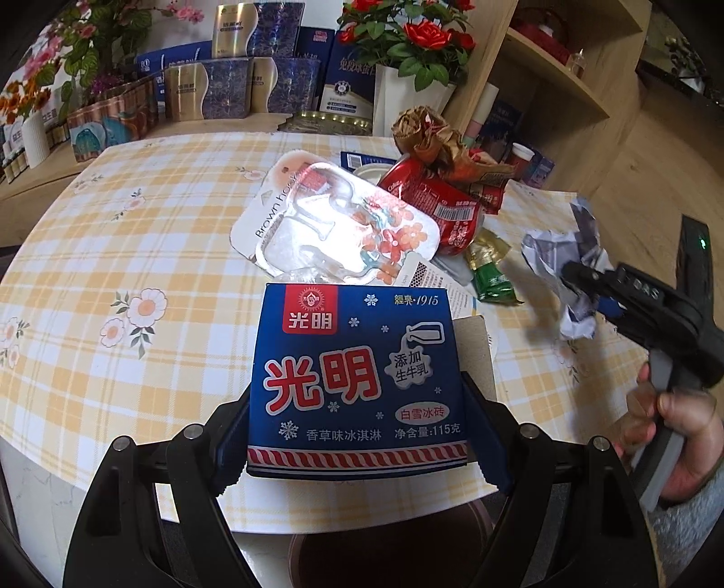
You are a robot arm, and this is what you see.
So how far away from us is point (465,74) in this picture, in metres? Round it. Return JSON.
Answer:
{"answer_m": 0.42}
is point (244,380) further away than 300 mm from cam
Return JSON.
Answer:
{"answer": false}
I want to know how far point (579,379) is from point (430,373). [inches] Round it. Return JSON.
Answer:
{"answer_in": 11}
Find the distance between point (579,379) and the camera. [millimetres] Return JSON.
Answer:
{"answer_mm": 240}
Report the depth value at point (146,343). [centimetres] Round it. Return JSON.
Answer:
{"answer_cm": 16}
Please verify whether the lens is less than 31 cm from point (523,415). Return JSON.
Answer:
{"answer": true}
